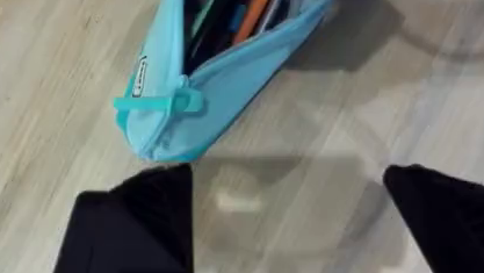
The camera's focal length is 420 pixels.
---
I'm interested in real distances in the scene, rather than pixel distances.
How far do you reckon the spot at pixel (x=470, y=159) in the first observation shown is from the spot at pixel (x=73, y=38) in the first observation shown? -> 352 millimeters
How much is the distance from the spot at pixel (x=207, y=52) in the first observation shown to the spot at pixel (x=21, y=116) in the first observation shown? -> 184 millimeters
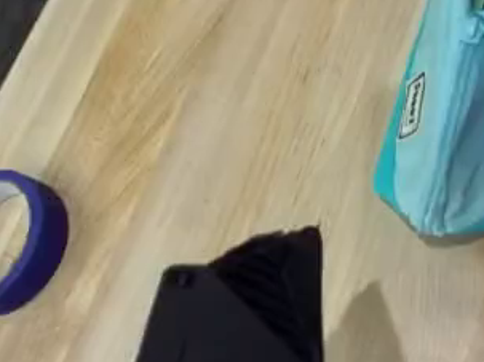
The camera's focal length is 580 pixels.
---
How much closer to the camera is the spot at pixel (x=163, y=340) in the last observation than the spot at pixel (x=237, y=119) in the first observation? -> 222 millimeters
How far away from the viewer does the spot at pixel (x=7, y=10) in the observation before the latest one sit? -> 381 millimeters
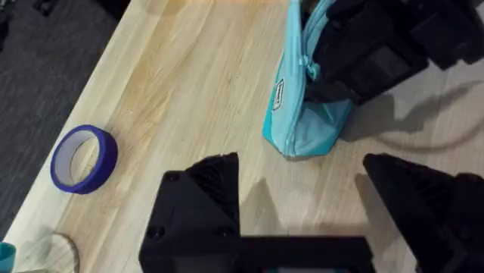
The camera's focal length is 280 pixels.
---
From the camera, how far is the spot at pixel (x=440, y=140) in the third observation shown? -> 265 millimeters
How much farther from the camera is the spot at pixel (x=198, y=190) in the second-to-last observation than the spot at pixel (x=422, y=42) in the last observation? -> 227 millimeters
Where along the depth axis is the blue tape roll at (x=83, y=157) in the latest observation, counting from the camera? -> 412 millimeters
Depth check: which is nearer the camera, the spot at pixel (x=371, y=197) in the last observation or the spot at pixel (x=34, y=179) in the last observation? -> the spot at pixel (x=371, y=197) in the last observation
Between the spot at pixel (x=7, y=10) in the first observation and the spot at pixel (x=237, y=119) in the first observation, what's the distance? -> 243 millimeters
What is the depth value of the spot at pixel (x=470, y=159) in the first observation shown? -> 357 millimeters
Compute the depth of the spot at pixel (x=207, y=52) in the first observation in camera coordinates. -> 331 millimeters
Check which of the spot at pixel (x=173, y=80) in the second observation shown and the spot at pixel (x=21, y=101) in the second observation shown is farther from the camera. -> the spot at pixel (x=21, y=101) in the second observation shown
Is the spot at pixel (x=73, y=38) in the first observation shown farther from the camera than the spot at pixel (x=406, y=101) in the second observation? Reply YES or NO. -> YES
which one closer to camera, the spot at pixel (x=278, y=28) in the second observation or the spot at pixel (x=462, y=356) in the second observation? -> the spot at pixel (x=462, y=356) in the second observation
